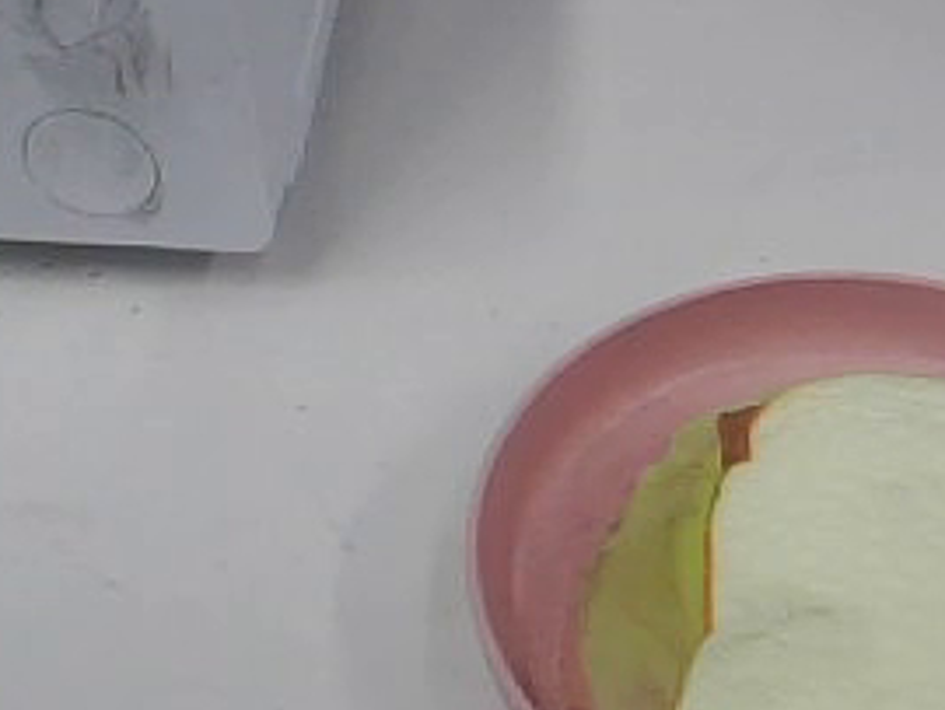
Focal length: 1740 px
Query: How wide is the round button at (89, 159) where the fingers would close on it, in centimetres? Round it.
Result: roughly 4 centimetres
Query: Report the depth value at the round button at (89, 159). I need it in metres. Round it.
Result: It's about 0.49 metres away.
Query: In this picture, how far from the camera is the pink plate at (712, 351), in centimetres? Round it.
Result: About 49 centimetres from the camera.
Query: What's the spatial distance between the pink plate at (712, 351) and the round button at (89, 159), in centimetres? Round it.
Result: Just about 18 centimetres.
